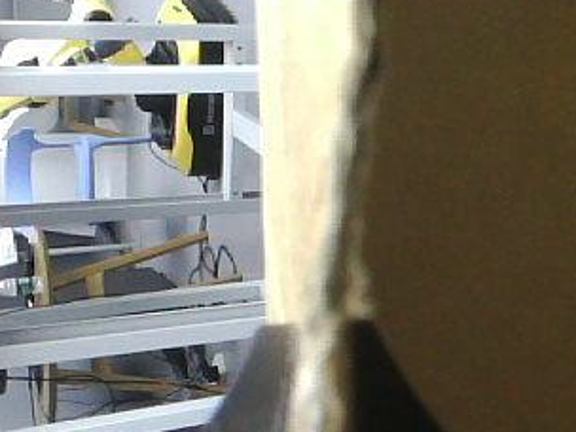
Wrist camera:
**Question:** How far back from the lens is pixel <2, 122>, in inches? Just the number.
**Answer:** 194.3

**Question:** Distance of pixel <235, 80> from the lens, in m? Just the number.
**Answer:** 2.284

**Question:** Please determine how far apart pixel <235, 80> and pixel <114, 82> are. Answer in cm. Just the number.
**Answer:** 29.8

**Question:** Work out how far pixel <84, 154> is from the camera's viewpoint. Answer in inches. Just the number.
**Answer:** 203.1

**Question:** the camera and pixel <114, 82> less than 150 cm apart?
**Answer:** No

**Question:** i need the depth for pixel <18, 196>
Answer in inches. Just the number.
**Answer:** 193.9

